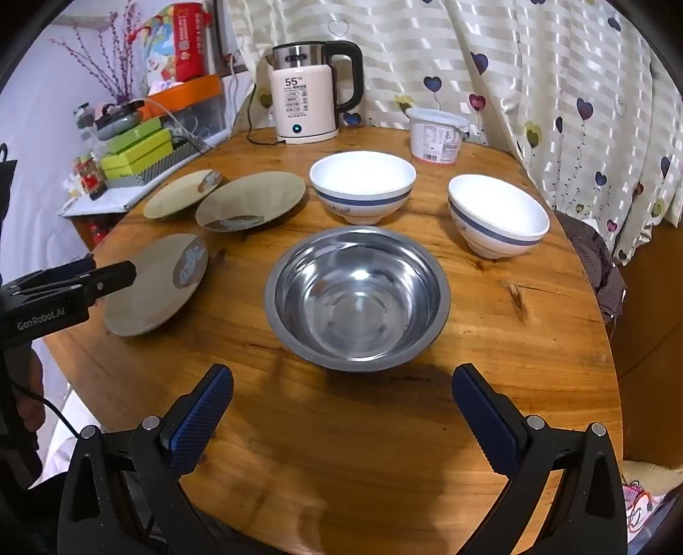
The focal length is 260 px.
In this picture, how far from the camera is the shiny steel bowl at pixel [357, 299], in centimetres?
21.5 cm.
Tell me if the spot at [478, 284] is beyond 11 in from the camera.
No.
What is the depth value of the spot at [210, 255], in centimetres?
27.1 cm.
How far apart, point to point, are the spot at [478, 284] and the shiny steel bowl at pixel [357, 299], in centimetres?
11.7 cm.
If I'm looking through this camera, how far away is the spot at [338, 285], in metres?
0.221 m.
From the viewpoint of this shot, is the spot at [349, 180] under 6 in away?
No.
